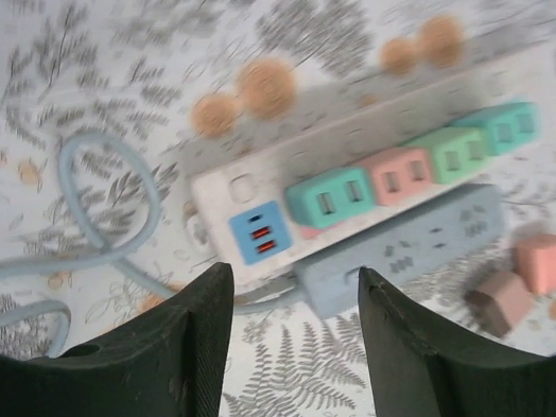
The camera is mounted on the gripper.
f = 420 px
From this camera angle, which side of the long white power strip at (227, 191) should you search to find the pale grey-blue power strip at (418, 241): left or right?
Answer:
right
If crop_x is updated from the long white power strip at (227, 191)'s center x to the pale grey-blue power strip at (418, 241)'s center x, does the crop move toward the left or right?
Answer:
right
